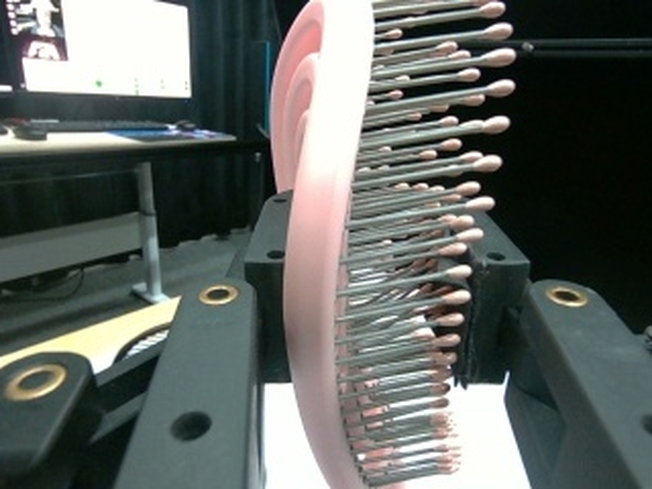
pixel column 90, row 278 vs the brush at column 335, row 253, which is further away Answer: pixel column 90, row 278
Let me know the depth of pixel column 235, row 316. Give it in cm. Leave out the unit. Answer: 7.2
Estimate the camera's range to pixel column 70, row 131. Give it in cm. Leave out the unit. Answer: 135.9
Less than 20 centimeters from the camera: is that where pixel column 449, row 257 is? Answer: Yes
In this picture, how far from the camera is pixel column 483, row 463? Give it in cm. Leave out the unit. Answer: 31.7
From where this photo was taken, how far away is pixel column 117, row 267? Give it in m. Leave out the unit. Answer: 2.204
